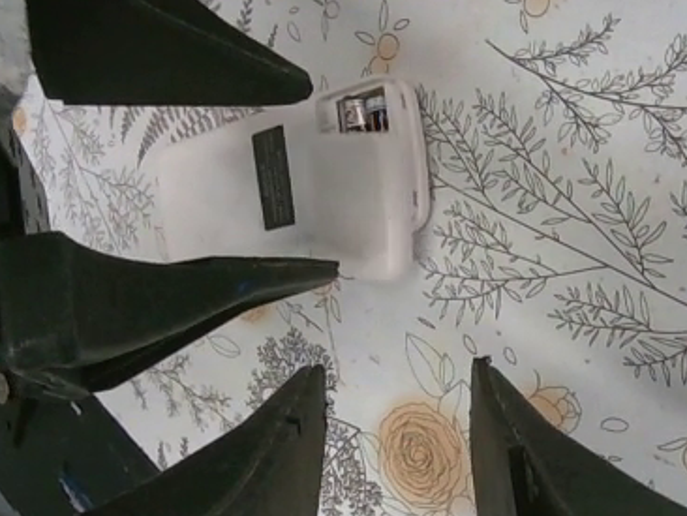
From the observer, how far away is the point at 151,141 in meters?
0.359

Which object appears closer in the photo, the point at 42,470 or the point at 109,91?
the point at 109,91

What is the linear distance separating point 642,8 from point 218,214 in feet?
0.569

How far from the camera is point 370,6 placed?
0.267 metres

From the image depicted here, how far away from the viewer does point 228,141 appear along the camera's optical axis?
0.971 feet

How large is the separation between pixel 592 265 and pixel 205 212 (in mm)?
159

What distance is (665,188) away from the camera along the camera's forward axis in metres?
0.200

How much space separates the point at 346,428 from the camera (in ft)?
0.933

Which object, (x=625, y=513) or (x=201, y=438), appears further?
(x=201, y=438)

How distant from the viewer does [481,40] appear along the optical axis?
0.238m

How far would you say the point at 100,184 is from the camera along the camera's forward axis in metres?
0.390

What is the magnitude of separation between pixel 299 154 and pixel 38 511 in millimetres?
316

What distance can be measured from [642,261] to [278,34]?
170mm

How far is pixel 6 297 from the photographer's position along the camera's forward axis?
0.392ft

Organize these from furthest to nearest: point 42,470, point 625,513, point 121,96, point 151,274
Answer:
point 42,470, point 121,96, point 151,274, point 625,513

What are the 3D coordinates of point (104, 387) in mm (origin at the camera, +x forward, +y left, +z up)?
(202, 64, -35)

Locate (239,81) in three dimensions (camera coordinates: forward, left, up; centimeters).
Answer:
(22.0, 3.0, 5.1)

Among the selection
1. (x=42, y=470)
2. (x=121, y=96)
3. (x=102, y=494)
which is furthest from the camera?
(x=42, y=470)

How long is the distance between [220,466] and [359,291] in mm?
186

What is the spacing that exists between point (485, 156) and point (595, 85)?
42 millimetres

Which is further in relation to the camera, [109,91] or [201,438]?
[201,438]

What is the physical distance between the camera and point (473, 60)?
0.786ft

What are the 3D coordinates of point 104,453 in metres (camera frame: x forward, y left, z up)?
(0.406, 0.129, -0.106)
